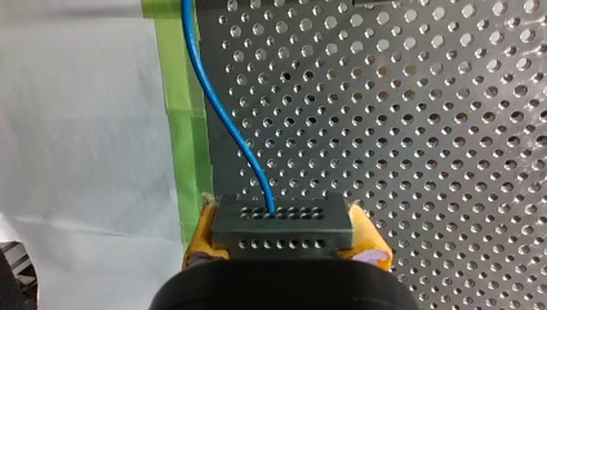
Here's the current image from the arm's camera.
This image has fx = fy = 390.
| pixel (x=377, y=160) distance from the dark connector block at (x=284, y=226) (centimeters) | 24.0 |
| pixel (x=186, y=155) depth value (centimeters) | 38.8 |
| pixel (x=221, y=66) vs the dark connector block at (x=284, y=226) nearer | dark connector block at (x=284, y=226) |
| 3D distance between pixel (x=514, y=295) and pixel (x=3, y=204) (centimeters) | 60.4 |
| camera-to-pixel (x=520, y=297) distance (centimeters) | 35.9 |
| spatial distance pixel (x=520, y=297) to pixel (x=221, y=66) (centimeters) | 34.5 |
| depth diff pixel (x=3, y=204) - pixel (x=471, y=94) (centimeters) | 21.2 |
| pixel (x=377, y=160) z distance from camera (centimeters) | 34.2 |
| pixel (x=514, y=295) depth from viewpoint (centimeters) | 35.9 |
